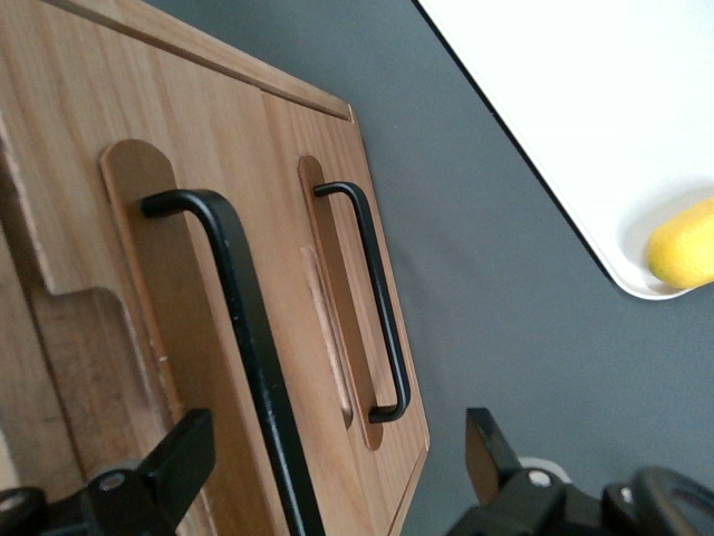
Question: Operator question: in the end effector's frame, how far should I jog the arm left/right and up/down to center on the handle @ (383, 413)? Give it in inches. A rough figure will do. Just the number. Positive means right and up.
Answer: (1, -3)

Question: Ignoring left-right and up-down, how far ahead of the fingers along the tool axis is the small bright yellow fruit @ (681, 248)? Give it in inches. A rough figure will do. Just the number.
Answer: 6

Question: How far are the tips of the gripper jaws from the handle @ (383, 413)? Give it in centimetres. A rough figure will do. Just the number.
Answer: 16

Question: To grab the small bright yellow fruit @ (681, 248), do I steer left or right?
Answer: right

